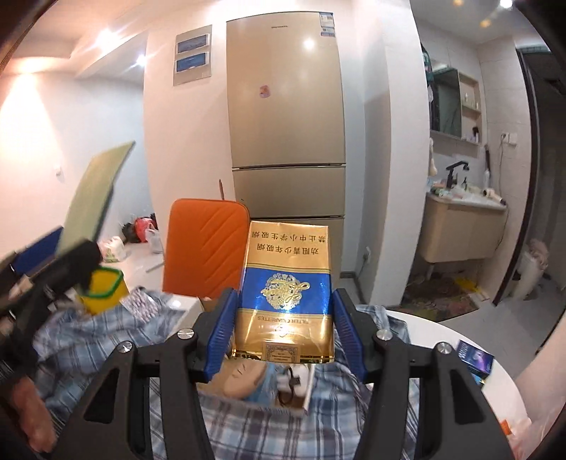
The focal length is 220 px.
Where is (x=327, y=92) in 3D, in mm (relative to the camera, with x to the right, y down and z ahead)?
(199, -634, 792)

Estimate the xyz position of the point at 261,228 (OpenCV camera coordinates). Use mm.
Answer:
(-13, -5, 134)

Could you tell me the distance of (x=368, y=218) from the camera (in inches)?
54.98

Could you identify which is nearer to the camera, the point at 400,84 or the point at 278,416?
the point at 278,416

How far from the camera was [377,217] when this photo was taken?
121.5 cm

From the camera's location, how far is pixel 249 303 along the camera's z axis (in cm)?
11.2

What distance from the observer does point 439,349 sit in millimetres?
58

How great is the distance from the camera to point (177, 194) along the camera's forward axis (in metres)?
1.584

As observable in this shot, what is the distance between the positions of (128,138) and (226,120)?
7.314 feet

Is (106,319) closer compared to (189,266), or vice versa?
(106,319)

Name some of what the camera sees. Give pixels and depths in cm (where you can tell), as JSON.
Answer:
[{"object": "blue packet", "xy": [475, 358]}, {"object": "white tabletop", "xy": [442, 335], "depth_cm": 32.0}, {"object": "blue plaid cloth", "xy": [276, 431]}, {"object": "fridge", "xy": [286, 117], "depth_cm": 85.2}]

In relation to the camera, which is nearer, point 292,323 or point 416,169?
point 292,323

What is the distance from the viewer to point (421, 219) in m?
1.055

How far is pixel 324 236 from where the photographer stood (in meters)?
0.133

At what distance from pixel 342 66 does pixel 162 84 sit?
137.7cm

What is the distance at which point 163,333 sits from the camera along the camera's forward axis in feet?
1.183

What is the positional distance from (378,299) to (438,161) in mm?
1135

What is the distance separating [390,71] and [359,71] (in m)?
0.493
